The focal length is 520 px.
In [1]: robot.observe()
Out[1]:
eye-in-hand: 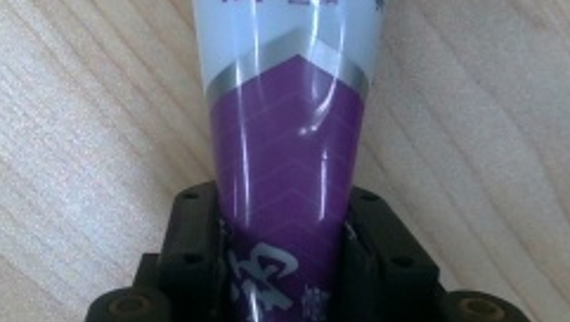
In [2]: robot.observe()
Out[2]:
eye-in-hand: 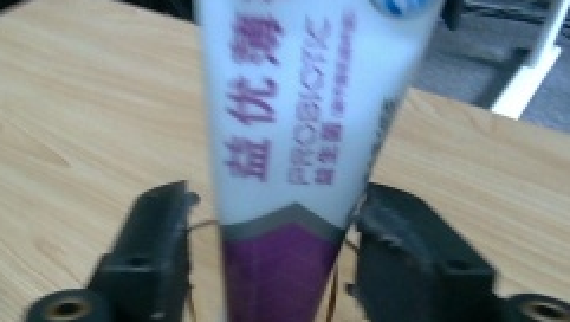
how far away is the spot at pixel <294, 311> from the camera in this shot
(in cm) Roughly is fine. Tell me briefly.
The spot at pixel <294, 311> sits 9 centimetres from the camera.
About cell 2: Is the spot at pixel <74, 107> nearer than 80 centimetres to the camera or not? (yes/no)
Yes
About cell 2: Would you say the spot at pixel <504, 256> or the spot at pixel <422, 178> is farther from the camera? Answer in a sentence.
Of the spot at pixel <504, 256> and the spot at pixel <422, 178>, the more distant from the viewpoint is the spot at pixel <422, 178>.
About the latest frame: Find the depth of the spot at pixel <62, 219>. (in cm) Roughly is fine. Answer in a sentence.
The distance between the lens and the spot at pixel <62, 219> is 28 centimetres.
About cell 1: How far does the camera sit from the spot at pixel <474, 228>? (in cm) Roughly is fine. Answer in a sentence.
The camera sees the spot at pixel <474, 228> at a depth of 12 centimetres.
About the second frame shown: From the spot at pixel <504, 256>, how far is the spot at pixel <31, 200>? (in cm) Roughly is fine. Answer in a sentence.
The spot at pixel <31, 200> lies at a distance from the spot at pixel <504, 256> of about 26 centimetres.
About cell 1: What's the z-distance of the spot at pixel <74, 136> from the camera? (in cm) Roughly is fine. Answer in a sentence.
The camera is separated from the spot at pixel <74, 136> by 10 centimetres.
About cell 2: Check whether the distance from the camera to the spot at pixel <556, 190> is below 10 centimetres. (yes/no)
No
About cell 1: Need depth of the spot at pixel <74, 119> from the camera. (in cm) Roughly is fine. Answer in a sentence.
The spot at pixel <74, 119> is at a depth of 10 centimetres.
